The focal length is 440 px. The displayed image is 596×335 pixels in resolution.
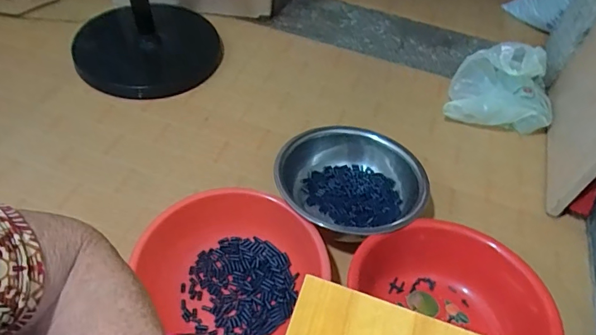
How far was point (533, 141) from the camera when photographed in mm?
1218

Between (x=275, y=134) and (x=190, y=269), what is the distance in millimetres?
420

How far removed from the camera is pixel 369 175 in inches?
41.67

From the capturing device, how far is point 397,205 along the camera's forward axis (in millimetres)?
1002

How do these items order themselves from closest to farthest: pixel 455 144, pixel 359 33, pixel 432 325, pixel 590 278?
pixel 432 325, pixel 590 278, pixel 455 144, pixel 359 33

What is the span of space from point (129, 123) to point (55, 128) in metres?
0.178

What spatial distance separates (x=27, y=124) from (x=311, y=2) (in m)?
0.950

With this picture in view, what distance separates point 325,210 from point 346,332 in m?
0.664

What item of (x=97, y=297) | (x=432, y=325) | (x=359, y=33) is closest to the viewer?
(x=97, y=297)

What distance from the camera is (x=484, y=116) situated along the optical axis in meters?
1.195

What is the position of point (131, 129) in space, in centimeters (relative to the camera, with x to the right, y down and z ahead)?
(-41.0, -9.3, 108.5)

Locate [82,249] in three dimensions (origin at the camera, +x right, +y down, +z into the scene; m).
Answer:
(-0.143, 0.054, 0.290)

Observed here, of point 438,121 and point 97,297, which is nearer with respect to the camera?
point 97,297

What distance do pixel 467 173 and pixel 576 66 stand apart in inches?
18.71

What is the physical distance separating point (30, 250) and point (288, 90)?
102.2cm

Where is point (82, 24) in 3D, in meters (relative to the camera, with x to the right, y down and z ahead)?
(-0.621, -0.413, 1.269)

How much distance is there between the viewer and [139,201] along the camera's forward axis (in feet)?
3.257

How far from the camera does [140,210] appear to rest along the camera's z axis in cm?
99.0

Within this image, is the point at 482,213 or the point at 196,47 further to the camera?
the point at 196,47

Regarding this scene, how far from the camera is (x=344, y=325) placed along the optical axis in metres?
0.351

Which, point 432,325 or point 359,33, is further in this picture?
point 359,33

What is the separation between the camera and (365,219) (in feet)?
3.194

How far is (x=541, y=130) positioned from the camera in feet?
4.115
